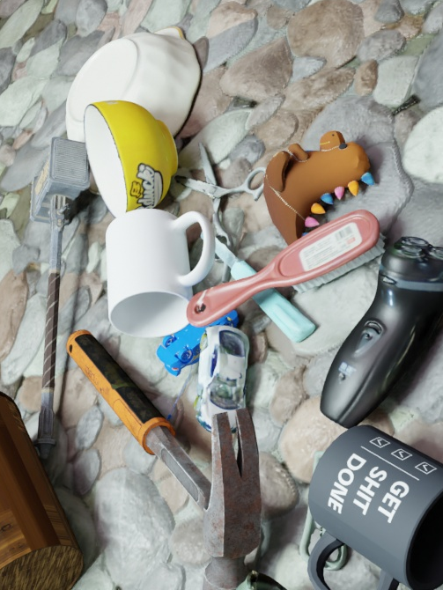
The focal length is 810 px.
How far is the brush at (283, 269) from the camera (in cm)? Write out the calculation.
Edge pixels: (188, 321), (377, 221)
Actual size across the line of sight ≈ 16.9 cm
Size in pixels = sqrt((377 - 188)^2 + (321 - 221)^2) = 214 px
Depth = focal length * actual size / size in pixels = 810 * 16.9 / 214 = 64.0 cm
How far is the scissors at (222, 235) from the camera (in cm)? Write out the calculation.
Edge pixels: (201, 143), (250, 274)
Actual size across the line of sight ≈ 13.0 cm
Size in pixels = sqrt((250 - 201)^2 + (274 - 143)^2) = 140 px
Depth = focal length * actual size / size in pixels = 810 * 13.0 / 140 = 75.2 cm
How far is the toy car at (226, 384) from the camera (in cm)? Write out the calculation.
Edge pixels: (217, 325), (211, 431)
Actual size across the line of sight ≈ 8.3 cm
Size in pixels = sqrt((217 - 211)^2 + (431 - 325)^2) = 106 px
Depth = focal length * actual size / size in pixels = 810 * 8.3 / 106 = 63.4 cm
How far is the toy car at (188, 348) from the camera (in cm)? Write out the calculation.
Edge pixels: (162, 364), (237, 312)
Actual size across the line of sight ≈ 7.7 cm
Size in pixels = sqrt((237 - 162)^2 + (364 - 312)^2) = 91 px
Depth = focal length * actual size / size in pixels = 810 * 7.7 / 91 = 68.5 cm
